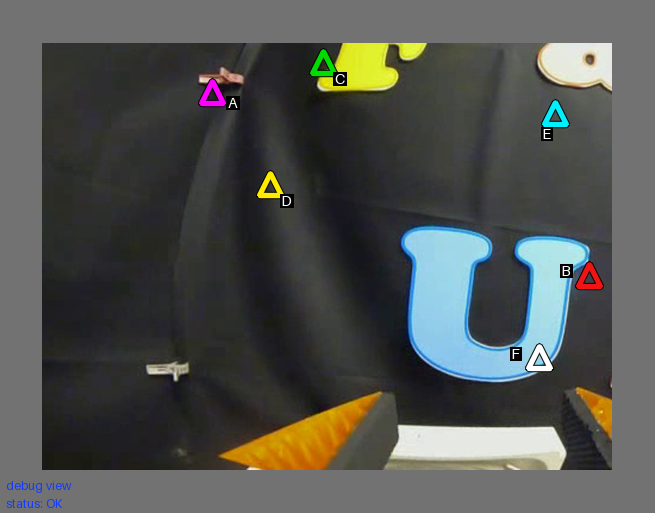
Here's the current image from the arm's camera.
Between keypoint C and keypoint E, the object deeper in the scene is keypoint C.
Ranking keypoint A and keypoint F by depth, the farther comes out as keypoint A.
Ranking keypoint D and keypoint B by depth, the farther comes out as keypoint D.
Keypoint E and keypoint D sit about 593 millimeters from each other.
